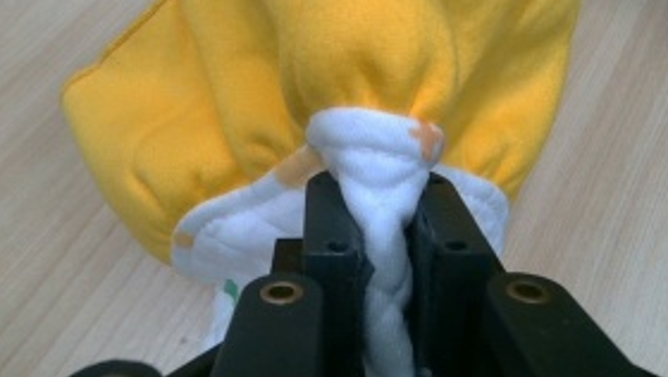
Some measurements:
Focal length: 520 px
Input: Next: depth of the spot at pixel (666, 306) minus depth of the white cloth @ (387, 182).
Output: 140 millimetres
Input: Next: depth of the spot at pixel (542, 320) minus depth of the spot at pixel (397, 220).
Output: -23 millimetres
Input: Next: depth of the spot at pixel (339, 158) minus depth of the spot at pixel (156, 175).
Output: -45 millimetres
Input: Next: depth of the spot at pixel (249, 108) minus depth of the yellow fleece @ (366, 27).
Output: 36 millimetres
